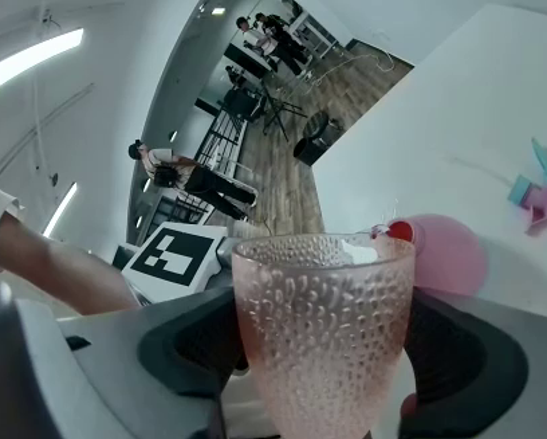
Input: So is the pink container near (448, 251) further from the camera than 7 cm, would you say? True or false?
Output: true
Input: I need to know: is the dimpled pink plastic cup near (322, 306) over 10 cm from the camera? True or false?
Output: false
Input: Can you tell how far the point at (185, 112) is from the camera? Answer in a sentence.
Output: The point at (185, 112) sits about 413.6 cm away.
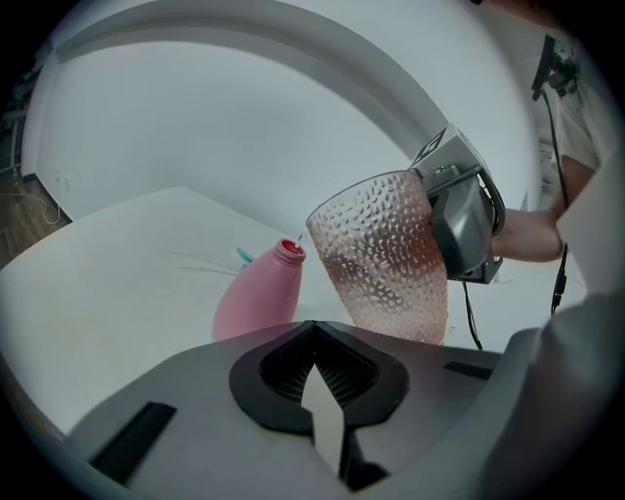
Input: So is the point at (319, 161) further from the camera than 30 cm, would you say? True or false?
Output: true
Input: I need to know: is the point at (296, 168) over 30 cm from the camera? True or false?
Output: true
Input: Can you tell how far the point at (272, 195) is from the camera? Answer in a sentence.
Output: The point at (272, 195) sits about 52.7 cm away.
